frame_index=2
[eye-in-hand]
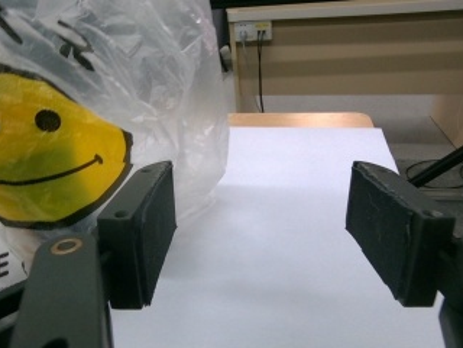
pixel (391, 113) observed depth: 2.0 m.
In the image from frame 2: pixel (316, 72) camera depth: 1.5 m.
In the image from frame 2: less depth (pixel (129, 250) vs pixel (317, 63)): Pixel (129, 250).
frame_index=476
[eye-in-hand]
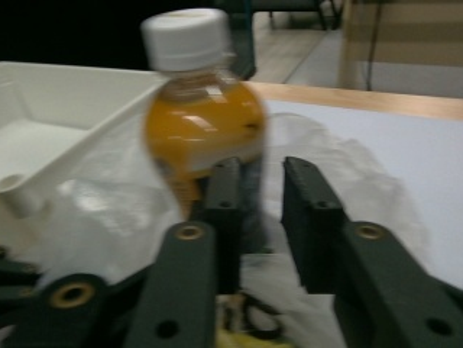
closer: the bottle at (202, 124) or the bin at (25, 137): The bottle.
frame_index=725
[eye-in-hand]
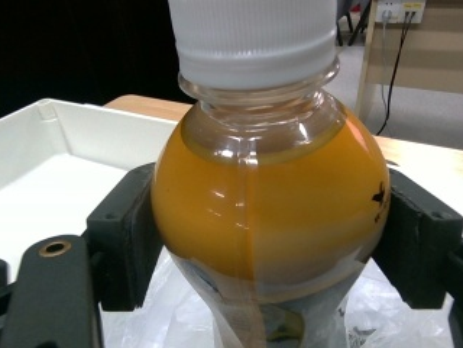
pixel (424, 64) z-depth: 1.2 m.
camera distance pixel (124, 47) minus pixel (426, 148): 0.9 m.
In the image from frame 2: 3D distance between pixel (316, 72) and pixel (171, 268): 1.4 m.
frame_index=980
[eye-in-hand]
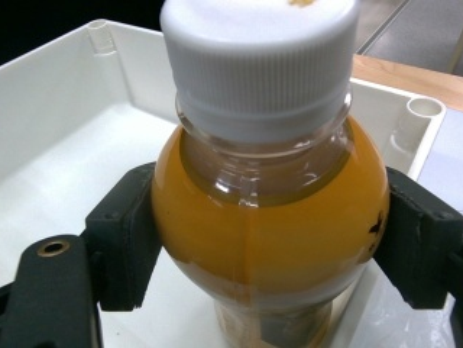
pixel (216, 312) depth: 0.2 m.
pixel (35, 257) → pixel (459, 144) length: 0.3 m.
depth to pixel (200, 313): 0.2 m.
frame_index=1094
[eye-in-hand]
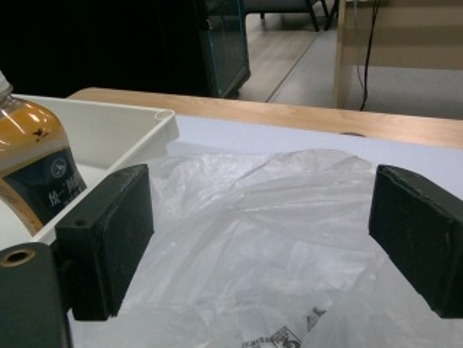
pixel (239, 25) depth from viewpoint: 1.9 m.
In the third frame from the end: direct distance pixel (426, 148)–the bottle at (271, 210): 0.4 m.
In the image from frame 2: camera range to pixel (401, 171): 1.5 m.
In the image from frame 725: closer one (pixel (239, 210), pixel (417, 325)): Pixel (239, 210).
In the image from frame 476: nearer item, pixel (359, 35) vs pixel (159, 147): Pixel (159, 147).
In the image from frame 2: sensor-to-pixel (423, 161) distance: 1.5 m.
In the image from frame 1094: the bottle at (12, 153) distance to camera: 0.2 m.
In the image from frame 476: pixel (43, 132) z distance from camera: 0.4 m.
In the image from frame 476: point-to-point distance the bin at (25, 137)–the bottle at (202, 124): 0.4 m.
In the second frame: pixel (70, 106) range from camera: 0.4 m.
